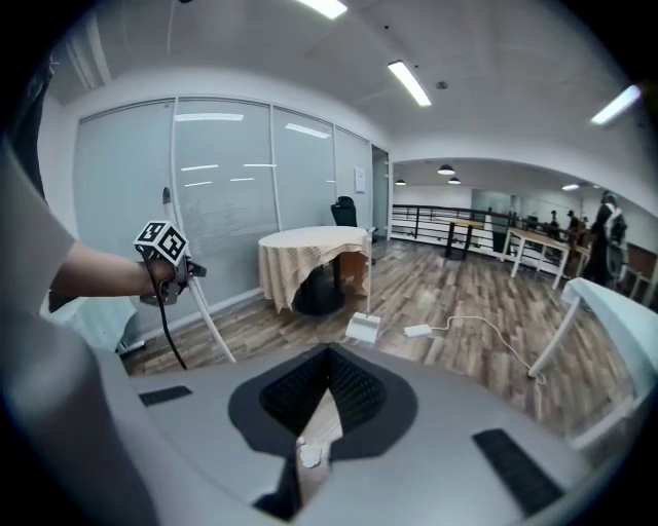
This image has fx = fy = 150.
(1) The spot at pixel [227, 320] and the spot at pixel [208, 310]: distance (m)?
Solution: 0.31 meters.
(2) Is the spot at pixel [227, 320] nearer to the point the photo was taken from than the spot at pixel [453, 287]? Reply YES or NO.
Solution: YES.
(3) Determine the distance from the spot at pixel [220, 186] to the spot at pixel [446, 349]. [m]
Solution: 2.48 meters.
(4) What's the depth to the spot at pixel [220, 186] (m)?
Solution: 1.28 meters.
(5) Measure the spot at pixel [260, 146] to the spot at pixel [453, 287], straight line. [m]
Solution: 2.91 meters.
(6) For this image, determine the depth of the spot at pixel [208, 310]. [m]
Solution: 1.44 meters.
